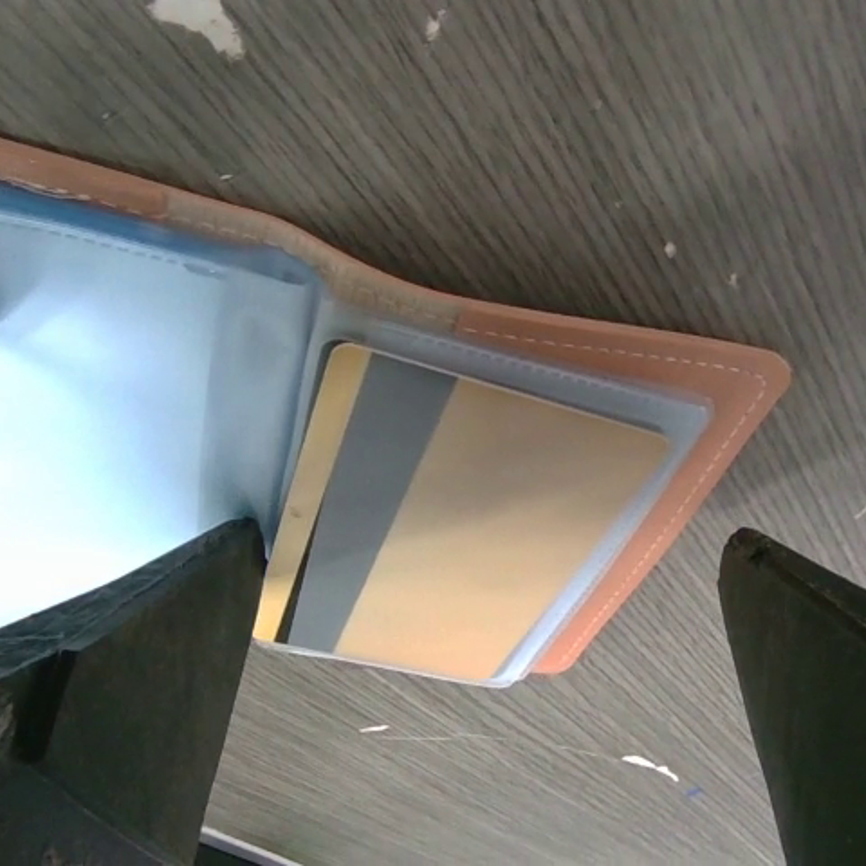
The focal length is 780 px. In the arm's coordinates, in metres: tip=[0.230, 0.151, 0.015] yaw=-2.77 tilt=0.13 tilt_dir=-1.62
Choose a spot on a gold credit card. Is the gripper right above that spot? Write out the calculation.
Gold credit card: at (466, 482)
Going straight down, the gripper lands at: (487, 537)
Offset right in the image ~ -0.003 m
Offset up in the image ~ 0.023 m
Image right, in the arm's axes = (cos(yaw), sin(yaw)) = (cos(-2.77), sin(-2.77)) = (-0.932, -0.363)
Image up, in the arm's axes = (-sin(yaw), cos(yaw)) = (0.363, -0.932)
Move = offset right * image right + offset up * image up = -0.003 * (-0.932, -0.363) + 0.023 * (0.363, -0.932) = (0.011, -0.020) m
Target = tip + move = (0.230, 0.151) + (0.011, -0.020) = (0.241, 0.131) m
Length of the move = sqrt(0.011**2 + (-0.020)**2) = 0.023 m
Lined up (within 0.02 m)? 0.023 >= 0.02, so no
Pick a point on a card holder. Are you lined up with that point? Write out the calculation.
Card holder: at (105, 432)
Going straight down, the gripper lands at: (487, 537)
Offset right in the image ~ -0.062 m
Offset up in the image ~ 0.029 m
Image right, in the arm's axes = (cos(yaw), sin(yaw)) = (cos(-2.77), sin(-2.77)) = (-0.932, -0.363)
Image up, in the arm's axes = (-sin(yaw), cos(yaw)) = (0.363, -0.932)
Move = offset right * image right + offset up * image up = -0.062 * (-0.932, -0.363) + 0.029 * (0.363, -0.932) = (0.068, -0.005) m
Target = tip + move = (0.230, 0.151) + (0.068, -0.005) = (0.298, 0.146) m
Length of the move = sqrt(0.068**2 + (-0.005)**2) = 0.068 m
Lined up (within 0.02 m)? 0.068 >= 0.02, so no
